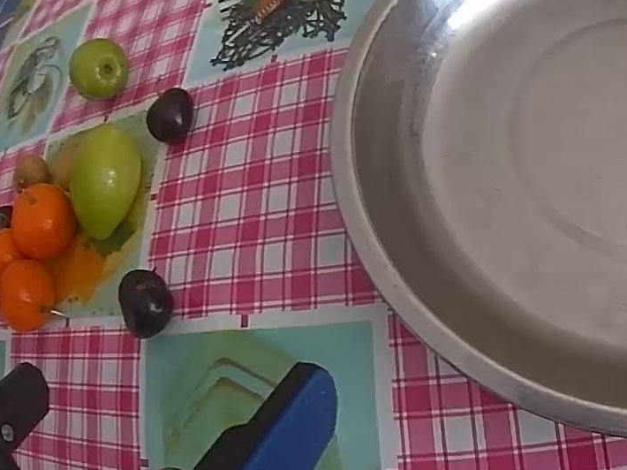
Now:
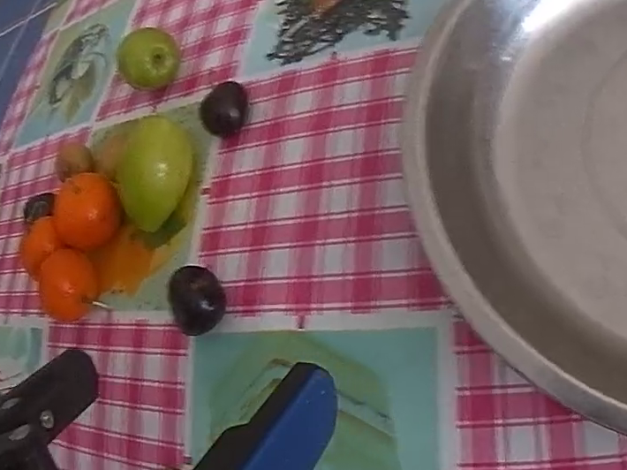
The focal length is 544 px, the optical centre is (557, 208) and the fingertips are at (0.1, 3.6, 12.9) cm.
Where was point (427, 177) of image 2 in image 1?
[355, 174]
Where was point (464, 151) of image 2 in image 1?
[393, 147]
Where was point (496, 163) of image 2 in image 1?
[425, 158]
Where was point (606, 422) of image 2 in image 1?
[539, 411]
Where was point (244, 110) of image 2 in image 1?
[189, 116]
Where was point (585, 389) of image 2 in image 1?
[513, 375]
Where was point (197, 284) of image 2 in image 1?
[143, 286]
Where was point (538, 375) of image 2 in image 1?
[468, 366]
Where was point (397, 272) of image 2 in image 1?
[335, 268]
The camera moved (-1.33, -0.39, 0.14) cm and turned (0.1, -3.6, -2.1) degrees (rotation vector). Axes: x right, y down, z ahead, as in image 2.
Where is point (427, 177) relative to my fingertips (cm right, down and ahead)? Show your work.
Match in image 1: (355, 174)
Lens distortion: too large to triangulate
Estimated depth: about 17.6 cm
Right of the camera = (x - centre x) * depth / focal length = (427 - 557) * 17.6 / 544 = -4.2 cm
Down from the camera = (y - centre y) * depth / focal length = (177 - 208) * 17.6 / 544 = -1.0 cm
From the fingertips = (right, down, depth) - fingertips = (-4.2, -1.0, 17.6) - (0.1, 3.6, 12.9) = (-4.3, -4.6, 4.7) cm
Between the fingers? no
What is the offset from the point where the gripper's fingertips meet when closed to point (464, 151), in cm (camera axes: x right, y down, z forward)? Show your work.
Match in image 1: (393, 147)
Lens distortion: too large to triangulate
Estimated depth: about 19.9 cm
Right of the camera = (x - centre x) * depth / focal length = (464 - 557) * 19.9 / 544 = -3.4 cm
Down from the camera = (y - centre y) * depth / focal length = (151 - 208) * 19.9 / 544 = -2.1 cm
From the fingertips = (right, down, depth) - fingertips = (-3.4, -2.1, 19.9) - (0.1, 3.6, 12.9) = (-3.5, -5.7, 7.0) cm
Between the fingers? no
